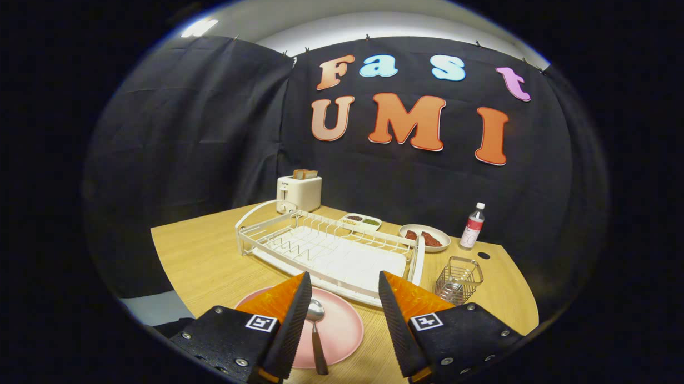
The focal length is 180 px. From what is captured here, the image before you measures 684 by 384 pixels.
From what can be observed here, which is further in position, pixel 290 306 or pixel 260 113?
pixel 260 113

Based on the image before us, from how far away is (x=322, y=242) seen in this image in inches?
19.49

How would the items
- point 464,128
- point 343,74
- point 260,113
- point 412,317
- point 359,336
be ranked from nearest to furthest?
1. point 412,317
2. point 359,336
3. point 464,128
4. point 343,74
5. point 260,113

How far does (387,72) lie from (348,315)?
1.099 m

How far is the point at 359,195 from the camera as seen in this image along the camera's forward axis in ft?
2.938

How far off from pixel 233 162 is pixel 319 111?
2.034 feet

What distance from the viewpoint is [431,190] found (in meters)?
0.708

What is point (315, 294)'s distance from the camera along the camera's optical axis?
261 millimetres

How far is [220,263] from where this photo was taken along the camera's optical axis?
0.318 metres

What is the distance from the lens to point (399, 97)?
72.6cm

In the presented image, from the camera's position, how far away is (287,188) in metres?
0.662

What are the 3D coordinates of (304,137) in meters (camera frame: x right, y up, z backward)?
(-0.232, 0.384, -1.060)

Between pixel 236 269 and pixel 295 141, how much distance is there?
3.183 ft

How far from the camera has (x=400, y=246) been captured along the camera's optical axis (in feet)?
1.638

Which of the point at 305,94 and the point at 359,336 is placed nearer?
the point at 359,336

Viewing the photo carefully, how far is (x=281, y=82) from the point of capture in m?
1.071

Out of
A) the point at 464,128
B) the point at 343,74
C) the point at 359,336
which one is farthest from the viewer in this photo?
the point at 343,74

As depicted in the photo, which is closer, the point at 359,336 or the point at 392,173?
the point at 359,336

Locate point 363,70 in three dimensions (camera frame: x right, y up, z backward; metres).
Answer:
(0.116, 0.796, -0.802)

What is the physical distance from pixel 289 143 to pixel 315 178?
1.723 feet

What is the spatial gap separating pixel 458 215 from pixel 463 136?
0.383 metres

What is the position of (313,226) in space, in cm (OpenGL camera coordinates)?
(-9.8, -13.6, -61.0)

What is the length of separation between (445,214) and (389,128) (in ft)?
1.656
